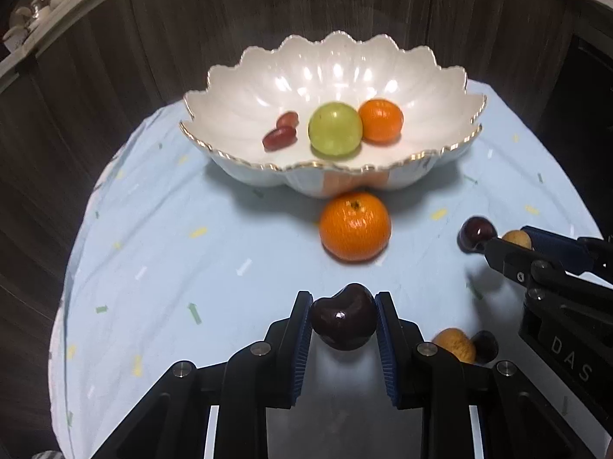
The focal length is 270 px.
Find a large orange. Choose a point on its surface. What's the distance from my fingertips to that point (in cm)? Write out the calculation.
Where the fingertips would meet: at (342, 302), depth ~ 13.1 cm
Large orange: at (355, 226), depth ~ 16.3 cm
Forward = object depth - fingertip depth = 16.3 - 13.1 = 3.2 cm
Right of the fingertips ~ 0.8 cm
Down from the fingertips ~ -3.9 cm
Straight-line distance = sqrt(forward**2 + right**2 + down**2) = sqrt(3.2**2 + 0.8**2 + (-3.9)**2) = 5.1 cm
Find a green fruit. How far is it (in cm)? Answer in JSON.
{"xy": [335, 133], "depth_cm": 21.1}
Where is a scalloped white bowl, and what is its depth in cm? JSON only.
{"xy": [243, 111], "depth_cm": 26.2}
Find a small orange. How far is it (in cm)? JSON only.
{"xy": [380, 119], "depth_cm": 22.4}
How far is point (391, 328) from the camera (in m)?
0.086
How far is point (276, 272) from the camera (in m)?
0.178
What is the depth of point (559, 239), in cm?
11.5
